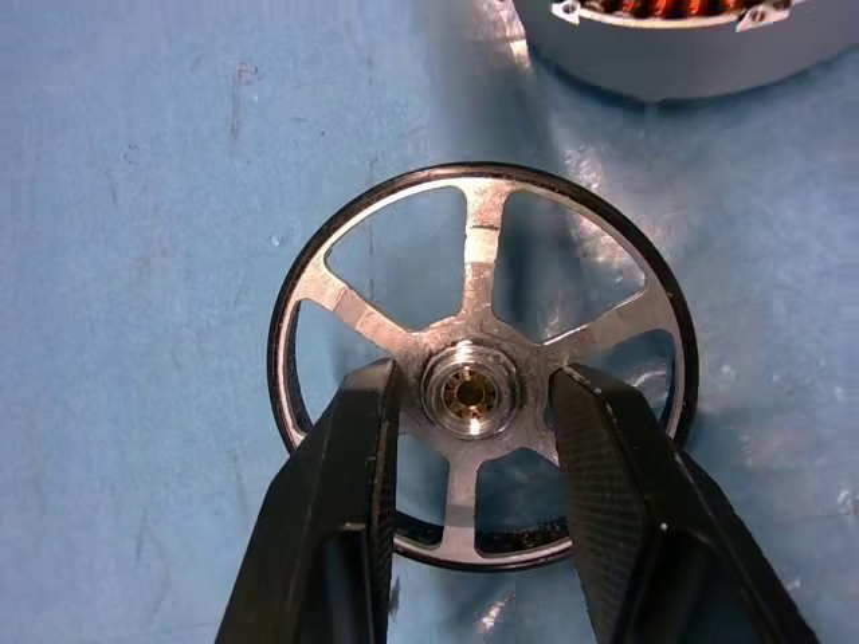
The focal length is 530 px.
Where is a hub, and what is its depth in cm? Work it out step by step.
Position in the image: (470, 388)
Endpoints: (469, 342), (469, 438)
Apparent size = 438 - 342 = 96 px
True size ~ 2.0 cm
Depth = focal length * true size / apparent size = 530 * 2.0 / 96 = 11.0 cm
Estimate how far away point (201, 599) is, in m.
0.146
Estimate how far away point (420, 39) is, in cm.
15.0
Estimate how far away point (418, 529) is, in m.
0.123
